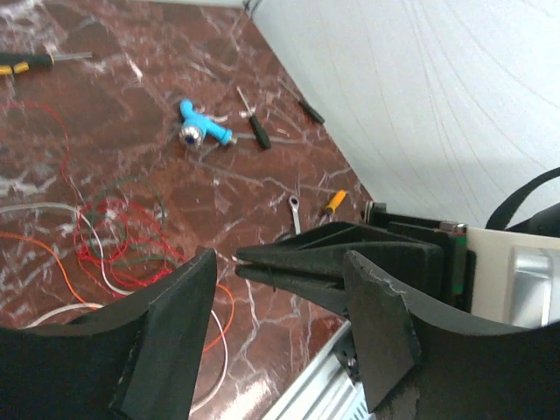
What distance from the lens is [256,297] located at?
1.652ft

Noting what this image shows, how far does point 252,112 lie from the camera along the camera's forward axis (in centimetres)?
66.9

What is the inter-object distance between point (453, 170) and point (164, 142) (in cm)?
56.8

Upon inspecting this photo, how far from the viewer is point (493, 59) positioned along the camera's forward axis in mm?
589

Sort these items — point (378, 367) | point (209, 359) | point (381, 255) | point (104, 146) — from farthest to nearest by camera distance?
1. point (104, 146)
2. point (209, 359)
3. point (381, 255)
4. point (378, 367)

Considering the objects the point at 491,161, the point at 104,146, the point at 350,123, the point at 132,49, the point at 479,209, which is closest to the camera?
the point at 104,146

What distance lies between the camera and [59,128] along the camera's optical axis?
0.442m

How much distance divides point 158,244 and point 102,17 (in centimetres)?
40.4

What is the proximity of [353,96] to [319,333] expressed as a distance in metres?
0.524

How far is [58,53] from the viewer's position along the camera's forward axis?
0.486 metres

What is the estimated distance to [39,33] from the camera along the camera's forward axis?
48.3cm

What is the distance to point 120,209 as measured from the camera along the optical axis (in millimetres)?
444

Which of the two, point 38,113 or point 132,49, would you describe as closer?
point 38,113

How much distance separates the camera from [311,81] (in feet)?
2.715

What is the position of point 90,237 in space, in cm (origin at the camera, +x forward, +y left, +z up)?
(40.8, 22.9, -3.2)

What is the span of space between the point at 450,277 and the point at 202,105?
547 mm

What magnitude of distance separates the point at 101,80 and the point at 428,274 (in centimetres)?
53.9

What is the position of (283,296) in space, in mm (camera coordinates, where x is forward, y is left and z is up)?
(530, -3, -132)

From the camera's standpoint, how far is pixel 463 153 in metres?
0.683

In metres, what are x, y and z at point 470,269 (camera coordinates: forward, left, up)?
(0.151, -0.084, -0.026)

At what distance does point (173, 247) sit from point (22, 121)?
0.242 m

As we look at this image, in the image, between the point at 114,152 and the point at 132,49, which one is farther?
the point at 132,49

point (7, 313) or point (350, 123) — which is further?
point (350, 123)
